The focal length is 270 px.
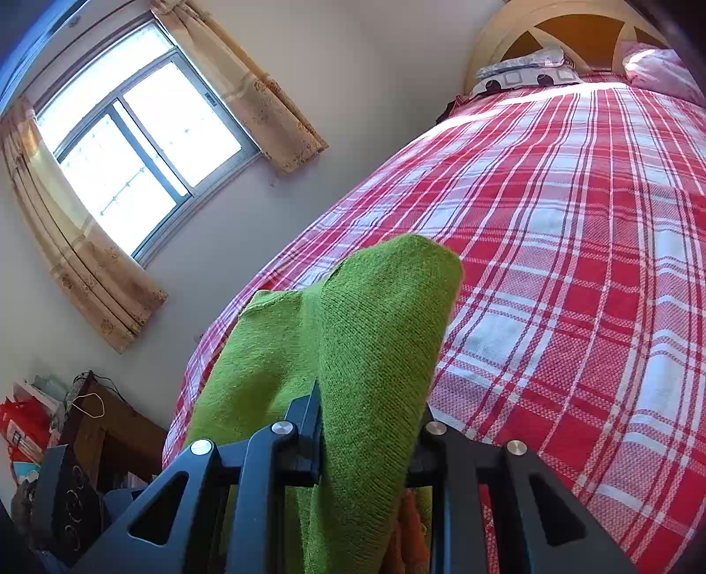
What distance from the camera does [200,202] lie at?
1154mm

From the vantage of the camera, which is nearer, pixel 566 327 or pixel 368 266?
pixel 368 266

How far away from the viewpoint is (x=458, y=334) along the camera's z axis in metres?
0.217

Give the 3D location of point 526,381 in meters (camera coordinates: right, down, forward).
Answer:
(0.118, 0.054, 0.155)

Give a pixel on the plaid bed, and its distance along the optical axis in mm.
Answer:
(574, 247), 192 mm

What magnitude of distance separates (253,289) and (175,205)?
3.397ft

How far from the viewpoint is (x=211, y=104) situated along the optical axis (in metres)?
1.041

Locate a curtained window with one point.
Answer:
(141, 146)

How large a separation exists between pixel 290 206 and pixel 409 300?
145.3 cm

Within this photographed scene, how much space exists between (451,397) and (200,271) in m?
1.387

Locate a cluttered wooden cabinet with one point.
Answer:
(110, 433)

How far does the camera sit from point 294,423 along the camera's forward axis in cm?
8.1

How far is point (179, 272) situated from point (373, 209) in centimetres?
114.8

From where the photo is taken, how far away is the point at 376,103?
1.437 metres

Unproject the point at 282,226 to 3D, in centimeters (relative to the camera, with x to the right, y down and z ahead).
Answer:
(-40.0, -42.1, 140.1)

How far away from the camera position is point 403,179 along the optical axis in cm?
54.7

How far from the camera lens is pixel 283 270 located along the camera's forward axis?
1.765 ft

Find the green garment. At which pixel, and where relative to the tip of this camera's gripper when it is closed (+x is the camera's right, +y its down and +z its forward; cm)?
[375,318], offset (0.5, -3.2, -4.1)

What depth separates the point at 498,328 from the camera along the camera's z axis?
197mm

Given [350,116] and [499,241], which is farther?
[350,116]

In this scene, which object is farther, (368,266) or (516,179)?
(516,179)
